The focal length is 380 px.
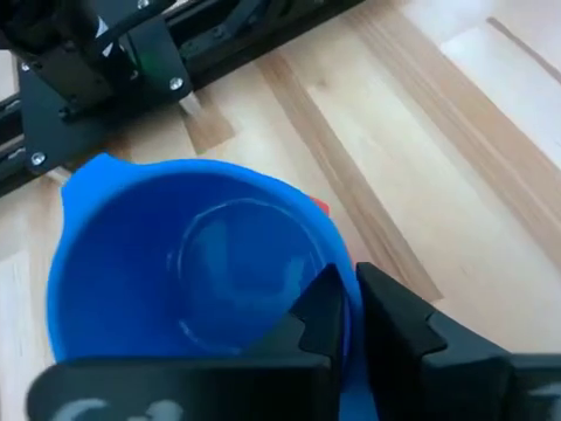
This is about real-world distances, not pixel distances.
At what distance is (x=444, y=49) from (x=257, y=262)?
0.20 meters

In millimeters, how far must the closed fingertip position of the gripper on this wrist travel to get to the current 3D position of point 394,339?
40

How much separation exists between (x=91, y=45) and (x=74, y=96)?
0.04m

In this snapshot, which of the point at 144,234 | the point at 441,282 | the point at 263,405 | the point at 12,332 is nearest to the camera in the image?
the point at 263,405

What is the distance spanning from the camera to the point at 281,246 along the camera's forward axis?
13.1 centimetres

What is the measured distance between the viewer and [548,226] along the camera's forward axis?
0.579 feet

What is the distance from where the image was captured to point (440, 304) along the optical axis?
17.6 cm

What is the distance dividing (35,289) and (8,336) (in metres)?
0.03

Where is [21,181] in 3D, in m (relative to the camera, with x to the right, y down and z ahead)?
(-0.190, -0.021, 0.295)

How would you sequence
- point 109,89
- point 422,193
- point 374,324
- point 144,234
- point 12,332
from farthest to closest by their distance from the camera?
point 109,89
point 12,332
point 422,193
point 144,234
point 374,324

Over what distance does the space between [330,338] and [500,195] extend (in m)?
0.17

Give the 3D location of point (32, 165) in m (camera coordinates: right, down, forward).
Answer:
(-0.165, -0.030, 0.267)

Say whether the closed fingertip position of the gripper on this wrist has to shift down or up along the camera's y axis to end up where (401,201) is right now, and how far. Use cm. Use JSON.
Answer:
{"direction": "up", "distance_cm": 2.5}

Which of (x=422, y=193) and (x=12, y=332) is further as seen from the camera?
(x=12, y=332)

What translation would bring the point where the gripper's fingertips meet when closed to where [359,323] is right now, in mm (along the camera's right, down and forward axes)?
(-1, 6, -21)

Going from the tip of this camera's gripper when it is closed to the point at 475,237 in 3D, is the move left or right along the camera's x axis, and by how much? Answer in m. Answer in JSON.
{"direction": "right", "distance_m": 0.080}

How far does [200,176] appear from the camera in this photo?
0.10 meters

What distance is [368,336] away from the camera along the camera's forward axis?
0.09 m

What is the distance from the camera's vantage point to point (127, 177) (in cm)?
9.6

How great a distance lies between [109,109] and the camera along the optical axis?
271mm

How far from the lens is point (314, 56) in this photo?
0.895 feet

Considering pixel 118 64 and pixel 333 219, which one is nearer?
pixel 333 219

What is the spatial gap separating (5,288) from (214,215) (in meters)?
0.21

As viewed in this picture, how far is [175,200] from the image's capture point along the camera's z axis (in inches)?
4.64

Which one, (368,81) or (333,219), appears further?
(368,81)

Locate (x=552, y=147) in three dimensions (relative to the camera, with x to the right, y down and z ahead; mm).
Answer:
(148, -34, 193)

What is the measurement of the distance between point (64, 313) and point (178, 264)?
0.135 feet
